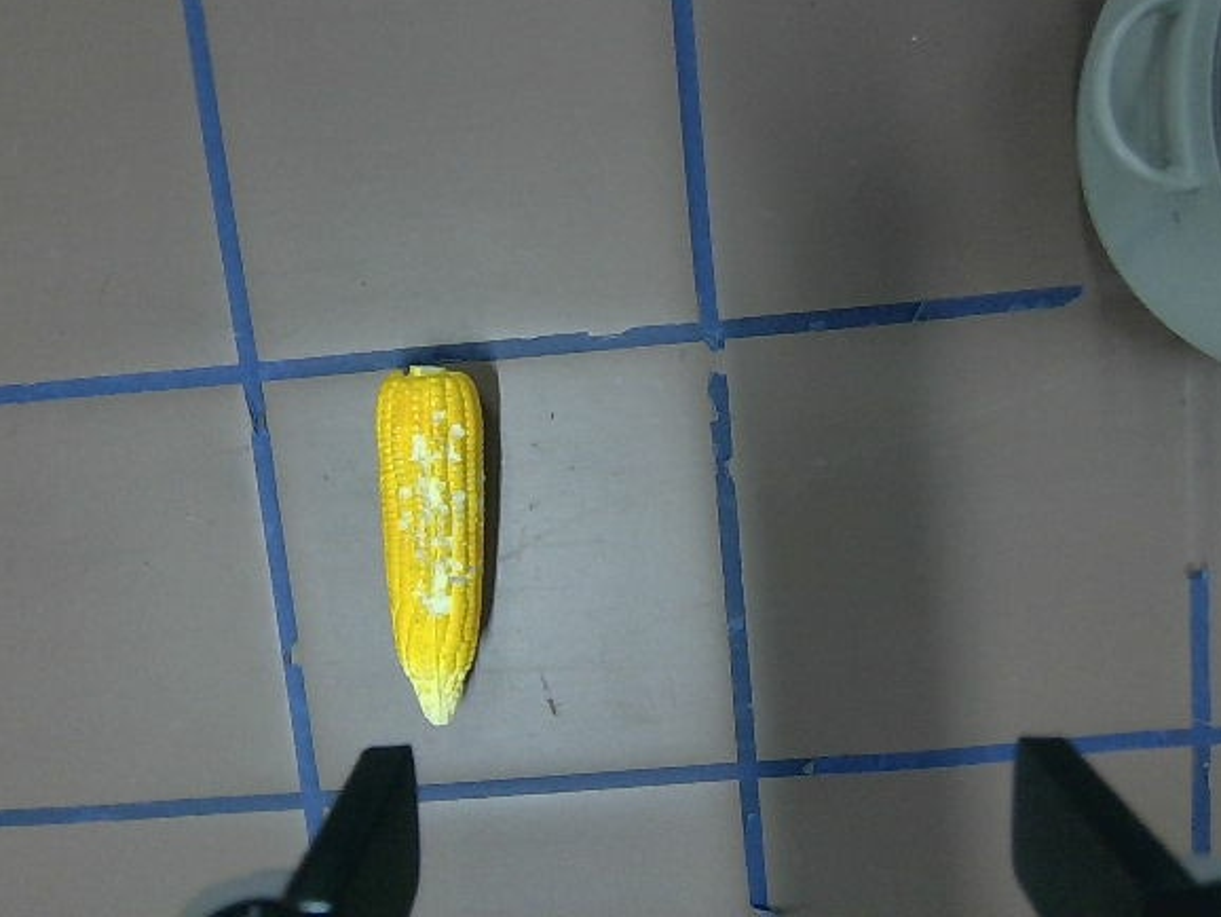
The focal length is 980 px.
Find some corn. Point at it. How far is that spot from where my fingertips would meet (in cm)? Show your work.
Where the fingertips would meet: pixel (707, 765), depth ≈ 16.0 cm
Corn: pixel (429, 432), depth ≈ 45.8 cm
Ahead = object depth − fingertip depth = 45.8 − 16.0 = 29.8 cm
Right of the fingertips ≈ -10.6 cm
Down from the fingertips ≈ -4.9 cm
Distance = √(ahead² + right² + down²) = √(29.8² + (-10.6)² + (-4.9)²) = 32.0 cm
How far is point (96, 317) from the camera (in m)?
0.50
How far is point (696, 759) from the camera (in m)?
0.53
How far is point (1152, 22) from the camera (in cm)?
36.1
